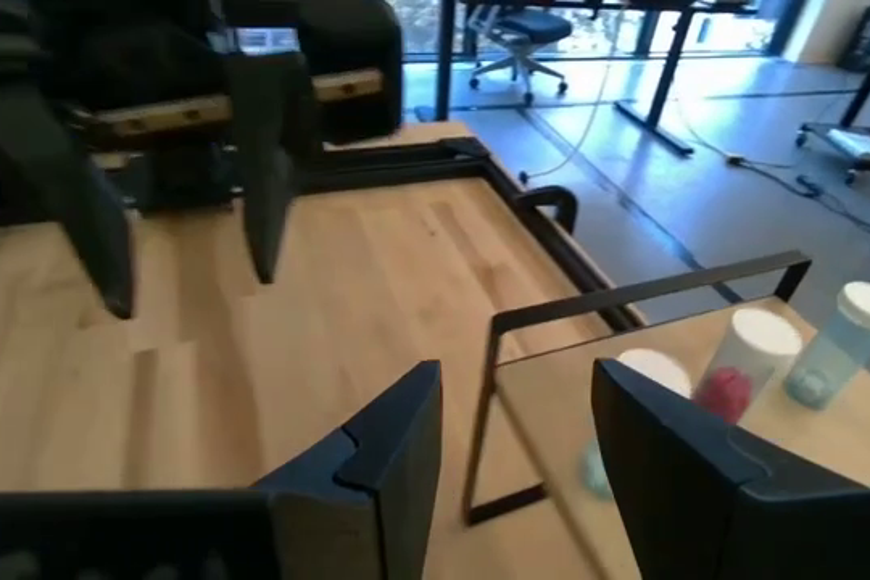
[INFO] the white-capped blue bottle near column 869, row 321 sideways distance from gripper (inches): right by 6.1
[INFO] the white-capped blue bottle near column 869, row 321 camera distance (inches): 8.6
